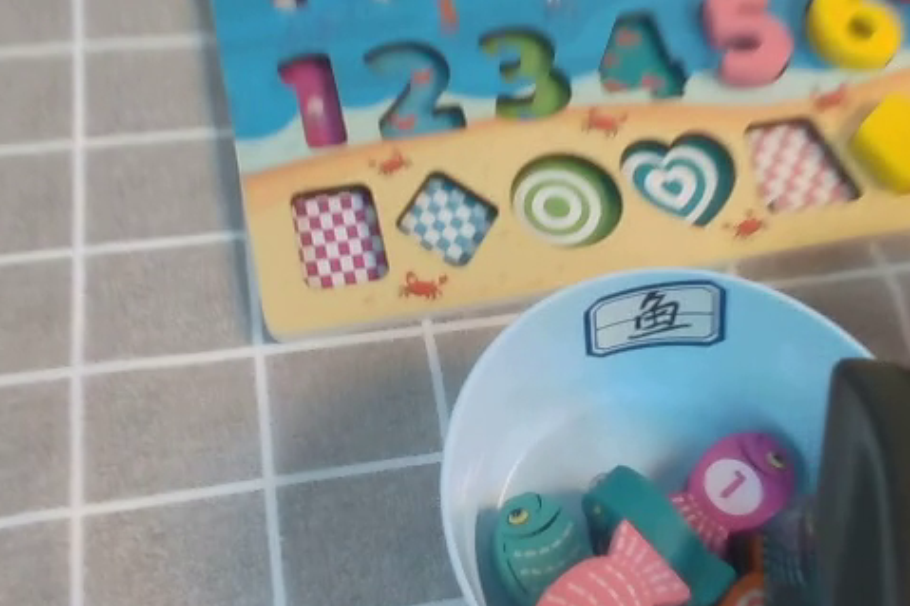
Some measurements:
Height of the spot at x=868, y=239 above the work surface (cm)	0
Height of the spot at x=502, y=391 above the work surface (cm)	3
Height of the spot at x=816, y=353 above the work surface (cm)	4
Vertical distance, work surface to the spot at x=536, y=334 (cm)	4
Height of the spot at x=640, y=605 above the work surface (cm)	3
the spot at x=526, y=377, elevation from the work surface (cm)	3
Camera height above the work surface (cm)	30
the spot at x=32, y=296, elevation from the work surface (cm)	0
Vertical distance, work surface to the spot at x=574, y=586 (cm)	3
